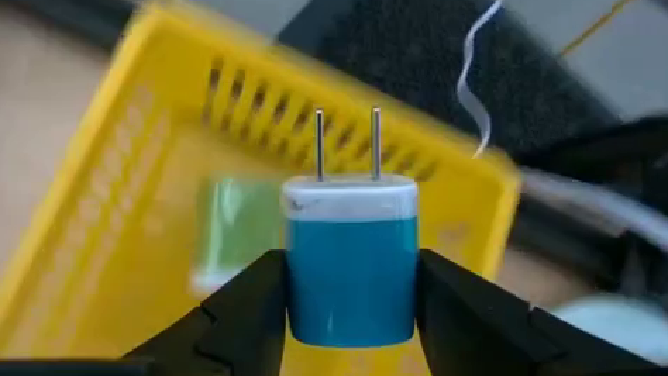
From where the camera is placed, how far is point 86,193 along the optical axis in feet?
0.369

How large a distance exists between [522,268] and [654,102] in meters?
1.491

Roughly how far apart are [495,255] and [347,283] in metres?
0.060

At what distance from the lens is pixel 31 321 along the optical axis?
0.384 feet

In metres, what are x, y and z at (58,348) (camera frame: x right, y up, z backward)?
(-0.082, -0.048, -0.129)

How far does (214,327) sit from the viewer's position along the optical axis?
66mm

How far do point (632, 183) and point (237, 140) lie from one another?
0.168m

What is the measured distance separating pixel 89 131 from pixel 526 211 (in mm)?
154

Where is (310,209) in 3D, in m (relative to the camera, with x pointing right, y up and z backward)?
(-0.005, -0.004, -0.092)

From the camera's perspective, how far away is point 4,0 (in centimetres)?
14.3

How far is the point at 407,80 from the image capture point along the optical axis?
19.84 inches

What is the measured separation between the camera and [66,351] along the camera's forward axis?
13.5 centimetres

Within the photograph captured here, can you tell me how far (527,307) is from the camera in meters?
0.079

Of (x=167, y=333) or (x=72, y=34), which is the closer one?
(x=167, y=333)

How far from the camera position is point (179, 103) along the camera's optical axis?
5.56 inches

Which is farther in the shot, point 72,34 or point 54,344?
point 72,34

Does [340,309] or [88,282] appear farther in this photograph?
[88,282]

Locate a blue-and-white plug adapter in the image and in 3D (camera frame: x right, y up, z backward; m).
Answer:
[353, 272], at (0.004, -0.017, -0.093)
